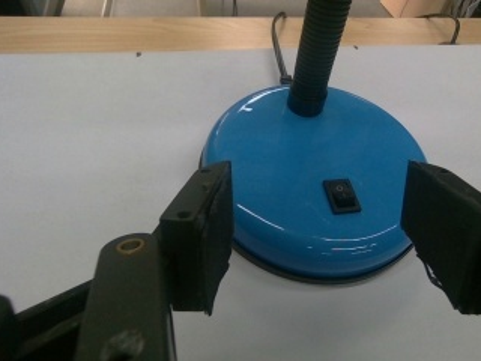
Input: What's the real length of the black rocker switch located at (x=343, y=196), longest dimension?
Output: 1.9 centimetres.
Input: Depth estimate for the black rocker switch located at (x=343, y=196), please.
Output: Somewhere near 16.7 centimetres.
